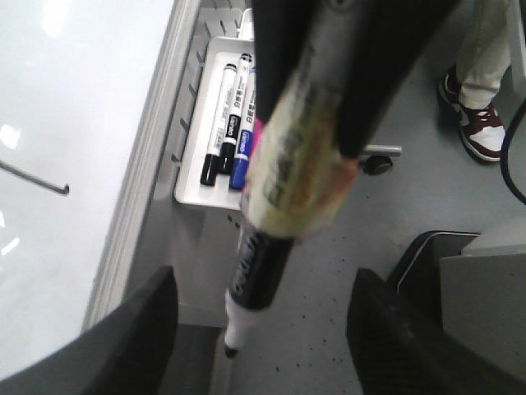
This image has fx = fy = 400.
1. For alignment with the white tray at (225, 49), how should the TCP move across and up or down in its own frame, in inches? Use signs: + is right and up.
-1.5, 1.9
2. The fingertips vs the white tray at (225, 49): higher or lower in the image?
lower
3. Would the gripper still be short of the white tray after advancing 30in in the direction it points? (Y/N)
N
